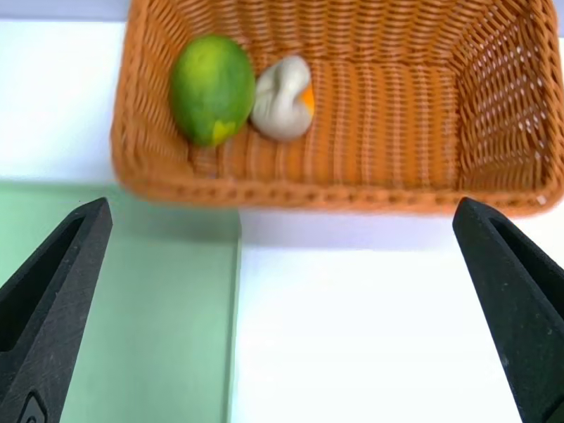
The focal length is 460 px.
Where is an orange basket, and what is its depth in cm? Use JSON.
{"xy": [430, 49], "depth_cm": 37.9}
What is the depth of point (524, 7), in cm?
32.0
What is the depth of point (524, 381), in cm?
8.6
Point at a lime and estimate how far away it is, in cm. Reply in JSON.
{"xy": [214, 79], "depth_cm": 33.3}
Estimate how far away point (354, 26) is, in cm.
36.8
